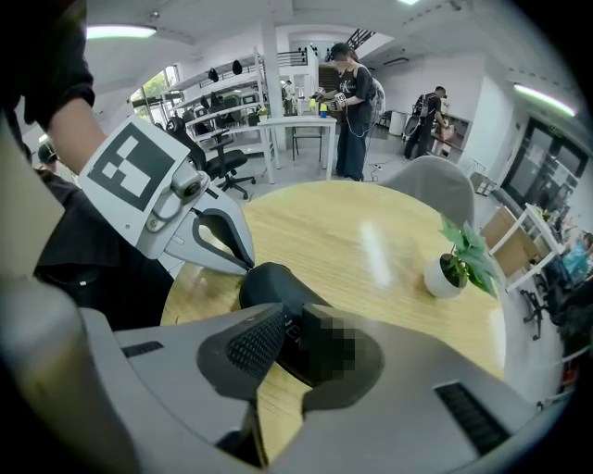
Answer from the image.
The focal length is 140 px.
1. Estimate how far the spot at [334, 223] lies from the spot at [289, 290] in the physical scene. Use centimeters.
approximately 16.5 centimeters
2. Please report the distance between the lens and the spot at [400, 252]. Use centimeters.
approximately 19.6 centimeters
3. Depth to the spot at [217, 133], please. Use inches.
approximately 54.3 inches
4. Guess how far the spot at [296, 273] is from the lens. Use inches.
approximately 7.5 inches
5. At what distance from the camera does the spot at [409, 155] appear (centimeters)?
approximately 234.1 centimeters
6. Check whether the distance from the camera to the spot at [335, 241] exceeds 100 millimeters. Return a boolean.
true
